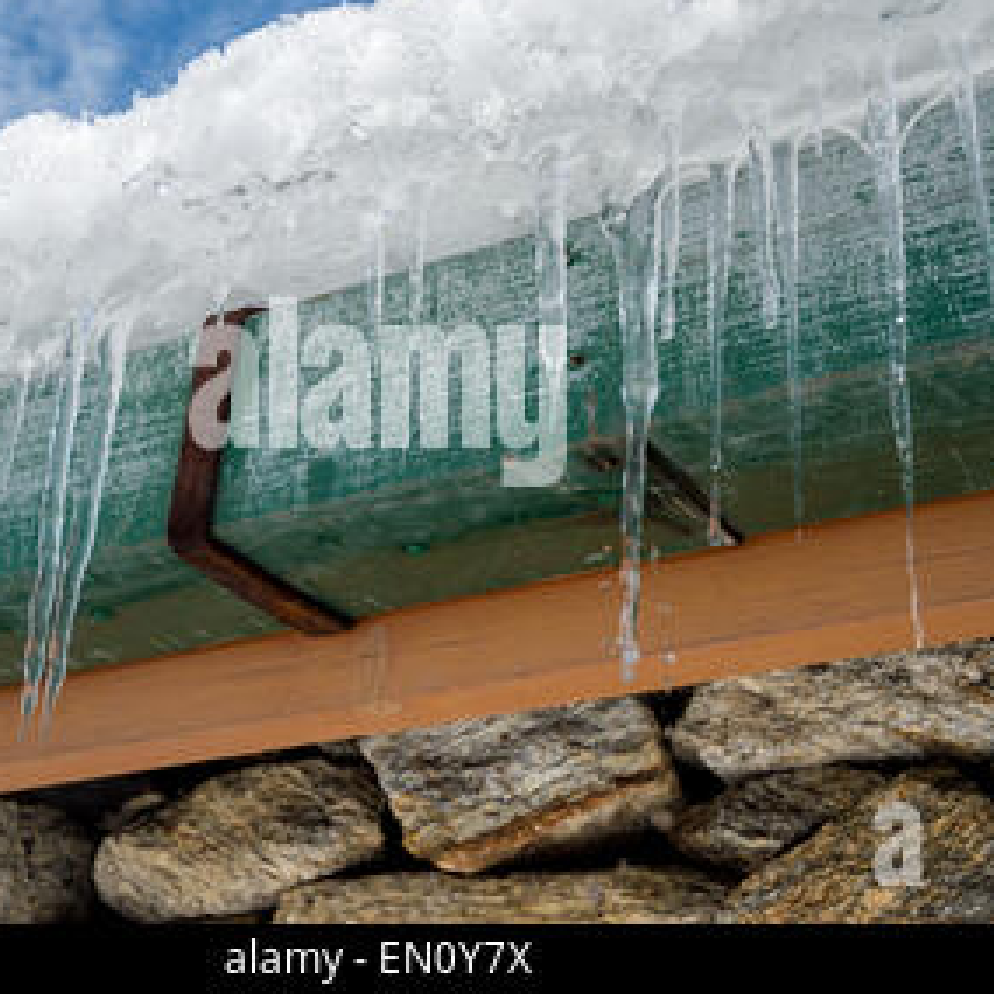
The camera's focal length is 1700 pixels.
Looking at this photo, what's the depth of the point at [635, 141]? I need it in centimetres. Around 80.3 cm.
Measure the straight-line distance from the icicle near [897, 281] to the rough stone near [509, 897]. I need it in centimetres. Around 59.9 cm.
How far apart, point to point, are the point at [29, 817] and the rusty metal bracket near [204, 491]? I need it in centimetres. Around 65.9 cm.
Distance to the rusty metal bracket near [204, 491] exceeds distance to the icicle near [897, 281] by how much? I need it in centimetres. Around 12.1 cm.
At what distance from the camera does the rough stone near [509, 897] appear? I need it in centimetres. Around 119.5 cm.
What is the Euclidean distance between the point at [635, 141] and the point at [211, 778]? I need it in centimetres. Around 74.0 cm.
